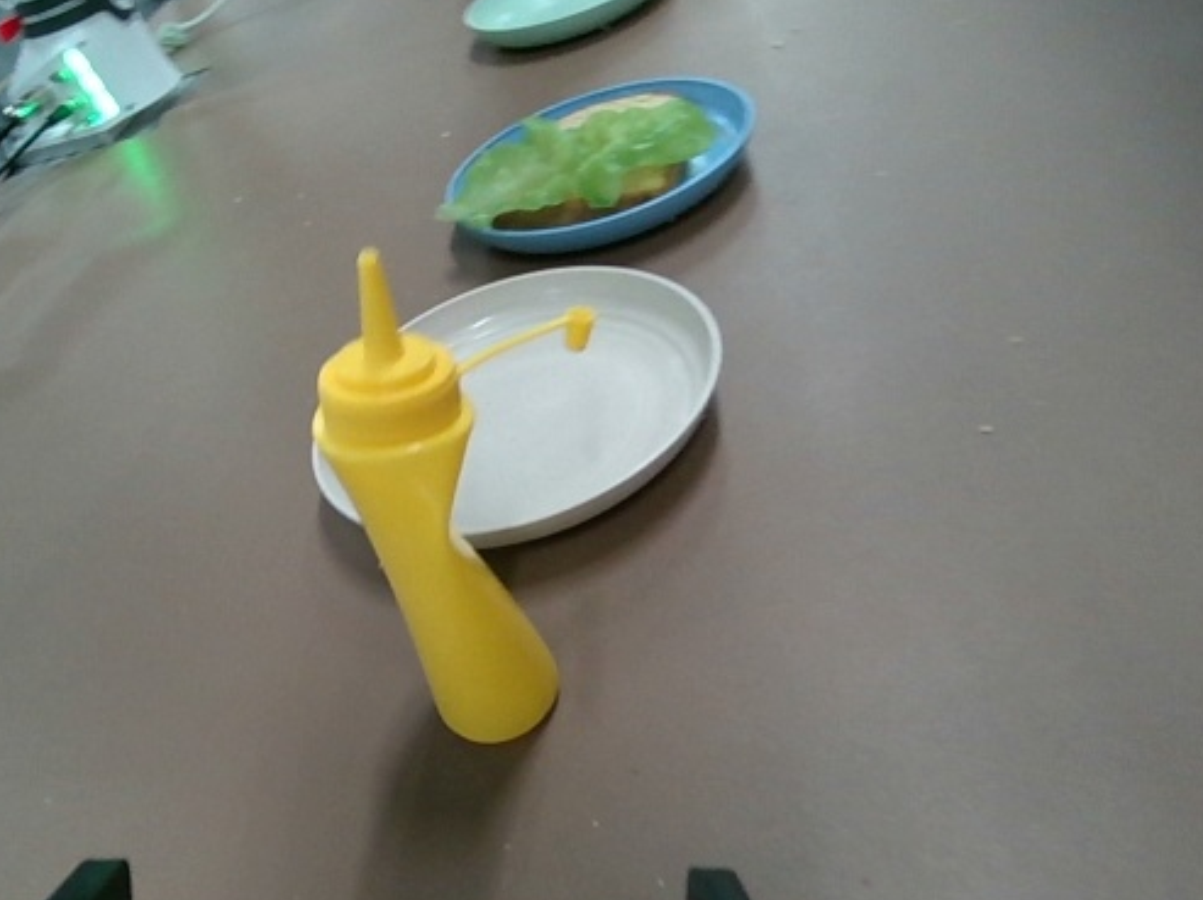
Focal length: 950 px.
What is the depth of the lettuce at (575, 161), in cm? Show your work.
Physical size ≈ 15.1 cm
Edges: (464, 180), (712, 140)
Size in pixels = sqrt((712 - 464)^2 + (180 - 140)^2) = 251 px
Distance from the camera = focal length * physical size / size in pixels = 950 * 15.1 / 251 = 57.2 cm
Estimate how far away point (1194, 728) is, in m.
0.27
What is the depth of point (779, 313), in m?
0.47
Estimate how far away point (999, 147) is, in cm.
50.7
